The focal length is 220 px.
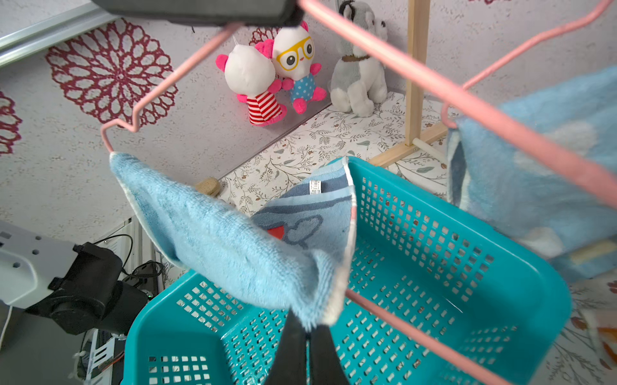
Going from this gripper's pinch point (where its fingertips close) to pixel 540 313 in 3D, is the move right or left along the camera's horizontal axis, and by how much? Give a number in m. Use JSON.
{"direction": "right", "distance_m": 0.170}

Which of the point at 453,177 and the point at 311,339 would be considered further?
the point at 453,177

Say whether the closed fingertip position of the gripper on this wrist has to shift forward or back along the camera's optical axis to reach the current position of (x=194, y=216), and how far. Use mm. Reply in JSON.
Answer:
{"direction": "forward", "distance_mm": 53}

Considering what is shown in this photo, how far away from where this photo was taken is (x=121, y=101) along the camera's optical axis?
482 mm

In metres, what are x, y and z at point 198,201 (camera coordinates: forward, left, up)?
(0.153, 0.077, -0.008)

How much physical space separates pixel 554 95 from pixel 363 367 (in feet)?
0.932

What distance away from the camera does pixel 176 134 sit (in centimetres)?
57.3

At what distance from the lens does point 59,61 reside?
0.409 meters

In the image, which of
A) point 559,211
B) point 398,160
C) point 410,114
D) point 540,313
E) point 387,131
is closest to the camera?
point 540,313

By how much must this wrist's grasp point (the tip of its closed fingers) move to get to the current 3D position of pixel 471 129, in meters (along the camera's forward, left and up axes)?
(0.061, -0.119, 0.091)

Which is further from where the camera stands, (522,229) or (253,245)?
(522,229)

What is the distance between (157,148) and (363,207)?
542mm

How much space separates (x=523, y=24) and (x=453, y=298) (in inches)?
18.19

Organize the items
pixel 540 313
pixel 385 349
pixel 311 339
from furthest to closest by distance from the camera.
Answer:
pixel 385 349 → pixel 540 313 → pixel 311 339

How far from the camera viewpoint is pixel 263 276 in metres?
0.110

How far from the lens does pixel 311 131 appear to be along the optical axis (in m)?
0.611

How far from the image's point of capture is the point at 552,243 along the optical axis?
0.738 ft

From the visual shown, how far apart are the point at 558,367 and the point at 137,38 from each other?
78.8 centimetres

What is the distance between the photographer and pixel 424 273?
280mm

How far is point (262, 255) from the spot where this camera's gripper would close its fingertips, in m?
0.033

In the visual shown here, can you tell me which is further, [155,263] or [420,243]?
[155,263]

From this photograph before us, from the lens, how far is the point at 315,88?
64.9cm

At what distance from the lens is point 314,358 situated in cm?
6.3

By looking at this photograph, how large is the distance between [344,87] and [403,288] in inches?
18.49

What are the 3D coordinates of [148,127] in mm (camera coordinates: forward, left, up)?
(531, 389, 140)

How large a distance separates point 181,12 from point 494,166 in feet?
0.720

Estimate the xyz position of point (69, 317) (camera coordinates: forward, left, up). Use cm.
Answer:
(27.1, 29.7, -15.2)
